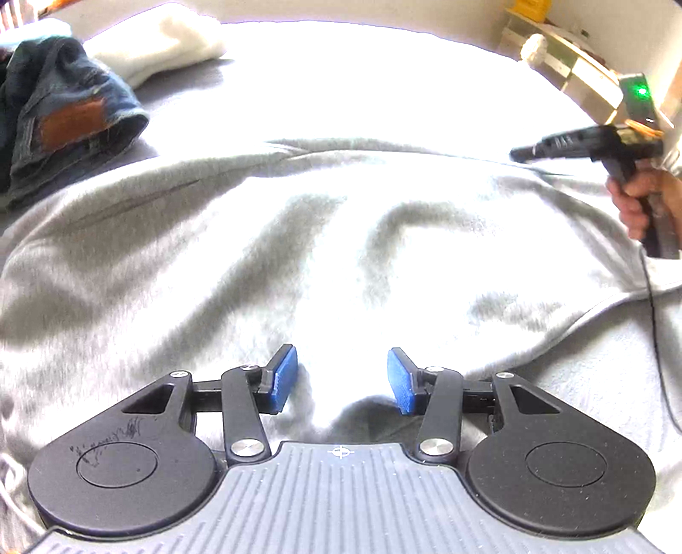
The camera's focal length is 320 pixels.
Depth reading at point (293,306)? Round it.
0.16 m
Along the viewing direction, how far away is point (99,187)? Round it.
0.15 m
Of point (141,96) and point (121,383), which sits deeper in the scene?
Point (141,96)
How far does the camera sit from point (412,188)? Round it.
0.23 m
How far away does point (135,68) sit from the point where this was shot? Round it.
0.26 m
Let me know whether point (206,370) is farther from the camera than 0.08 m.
Yes
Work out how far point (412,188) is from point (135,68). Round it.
0.35 m
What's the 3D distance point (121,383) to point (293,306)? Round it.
0.10 m
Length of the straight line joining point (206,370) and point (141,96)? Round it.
0.34 m
